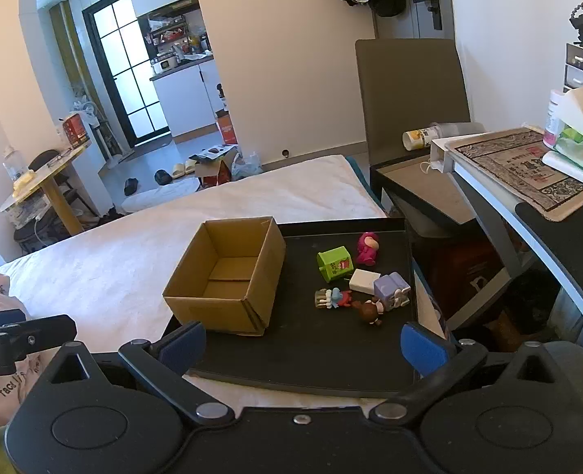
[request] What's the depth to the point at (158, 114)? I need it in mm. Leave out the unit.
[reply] 2728
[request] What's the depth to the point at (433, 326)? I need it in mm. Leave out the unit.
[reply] 377
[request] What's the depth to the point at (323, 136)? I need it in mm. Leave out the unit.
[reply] 1628
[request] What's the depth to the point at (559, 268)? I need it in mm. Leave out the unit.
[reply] 177
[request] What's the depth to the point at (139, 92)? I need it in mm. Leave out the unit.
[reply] 2555
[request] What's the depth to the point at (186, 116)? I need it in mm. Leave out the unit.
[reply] 2426
